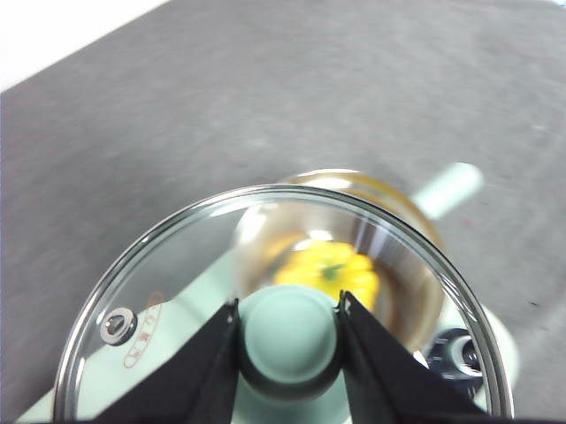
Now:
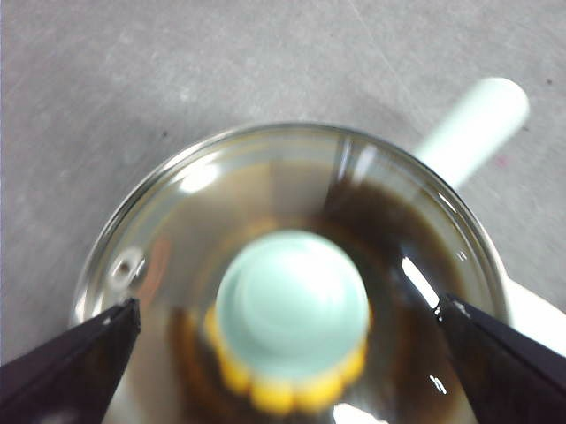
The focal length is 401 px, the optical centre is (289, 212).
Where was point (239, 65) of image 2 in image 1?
[299, 129]
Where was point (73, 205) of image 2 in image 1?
[175, 201]
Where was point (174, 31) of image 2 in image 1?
[258, 99]
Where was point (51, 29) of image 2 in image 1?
[172, 82]
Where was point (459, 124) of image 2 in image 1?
[440, 186]
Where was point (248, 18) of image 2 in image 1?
[309, 100]
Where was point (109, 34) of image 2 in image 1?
[213, 93]
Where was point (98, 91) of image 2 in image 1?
[201, 129]
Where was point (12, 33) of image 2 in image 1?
[144, 78]
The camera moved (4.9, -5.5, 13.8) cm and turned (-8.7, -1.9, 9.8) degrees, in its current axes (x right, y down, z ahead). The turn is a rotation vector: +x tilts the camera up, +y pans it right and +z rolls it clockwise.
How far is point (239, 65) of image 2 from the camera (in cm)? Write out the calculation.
In image 1: (299, 129)
Lens distortion: small
Corrected for the turn = (299, 129) rotated by (8.7, 1.9, -9.8) degrees = (293, 61)
Shift in x = 293 − 239 = 54 px
Pixels from centre = 293 − 289 = 4 px
Depth = (focal length × move right − pixels from centre × move ahead) ÷ shift = (401 × 4.9 − 4 × 13.8) ÷ 54 = (1964.9 − 55.2) ÷ 54 = 1909.7 ÷ 54 = 35.4 cm
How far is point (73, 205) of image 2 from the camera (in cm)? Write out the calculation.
In image 1: (175, 201)
Lens distortion: small
Corrected for the turn = (175, 201) rotated by (8.7, 1.9, -9.8) degrees = (183, 159)
Shift in x = 183 − 73 = 110 px
Pixels from centre = 183 − 289 = -106 px
Depth = (focal length × move right − pixels from centre × move ahead) ÷ shift = (401 × 4.9 − (-106) × 13.8) ÷ 110 = (1964.9 − (-1462.8)) ÷ 110 = 3427.7 ÷ 110 = 31.2 cm
